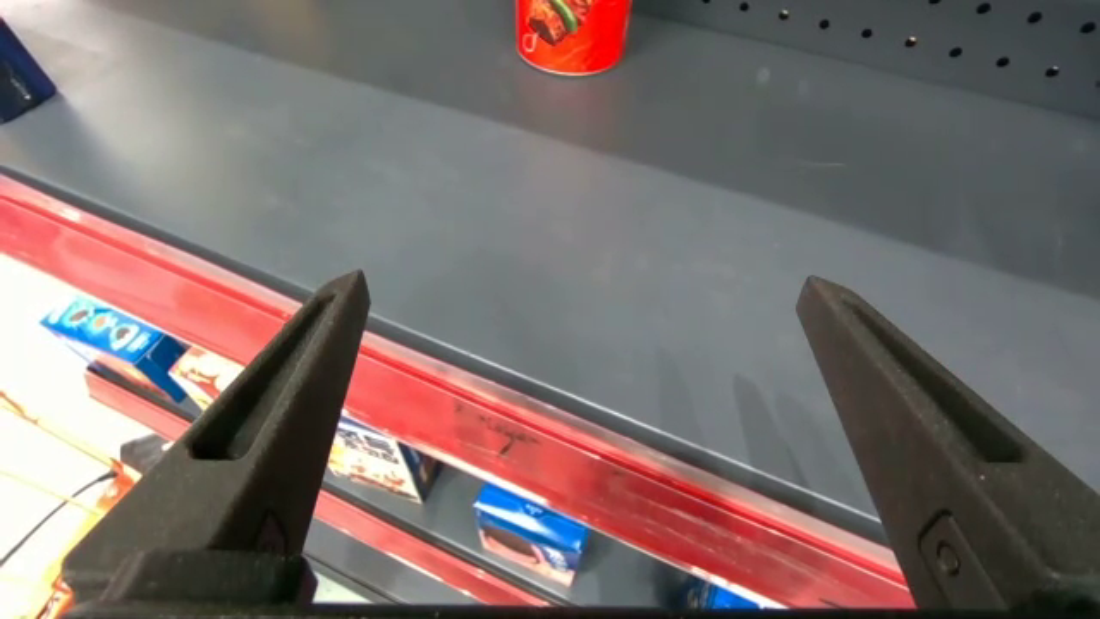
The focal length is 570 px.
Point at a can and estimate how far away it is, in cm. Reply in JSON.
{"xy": [571, 31], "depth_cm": 33.3}
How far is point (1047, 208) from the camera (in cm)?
28.0
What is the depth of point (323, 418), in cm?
9.6
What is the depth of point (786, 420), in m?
0.21
